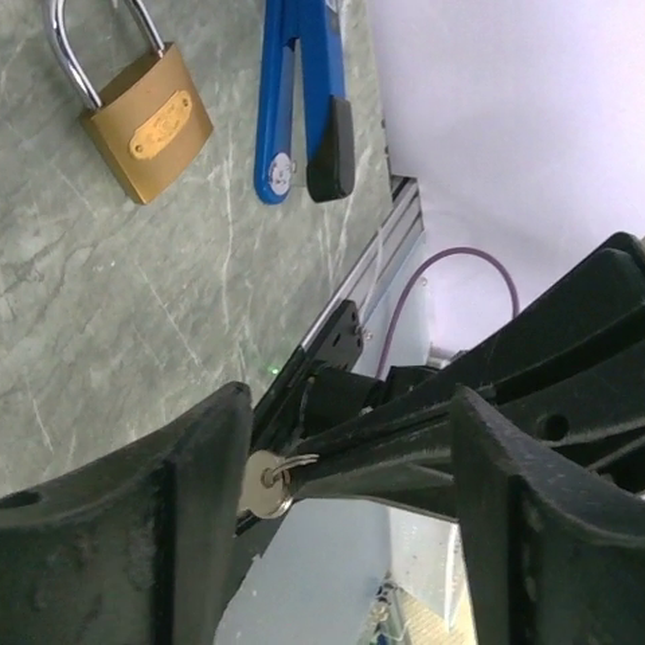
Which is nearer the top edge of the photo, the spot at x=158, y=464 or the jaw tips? the jaw tips
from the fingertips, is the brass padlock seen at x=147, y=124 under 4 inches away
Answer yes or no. no
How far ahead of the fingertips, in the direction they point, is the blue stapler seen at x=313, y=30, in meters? 0.293
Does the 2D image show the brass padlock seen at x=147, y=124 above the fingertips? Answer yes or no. yes
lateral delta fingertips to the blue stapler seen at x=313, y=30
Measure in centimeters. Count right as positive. -3.4
